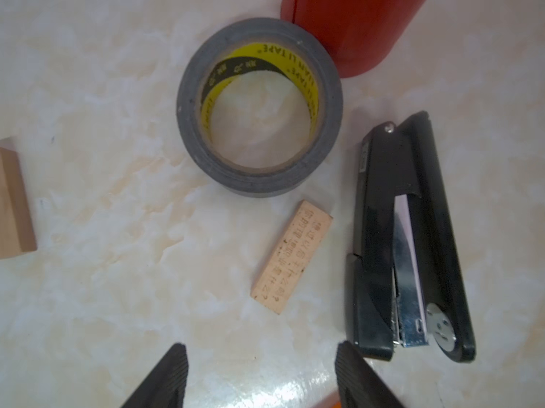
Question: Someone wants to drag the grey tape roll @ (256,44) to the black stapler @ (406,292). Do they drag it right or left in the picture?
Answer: right

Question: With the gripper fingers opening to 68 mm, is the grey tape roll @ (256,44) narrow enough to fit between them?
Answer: no

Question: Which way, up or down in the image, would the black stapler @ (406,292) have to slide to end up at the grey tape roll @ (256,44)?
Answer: up

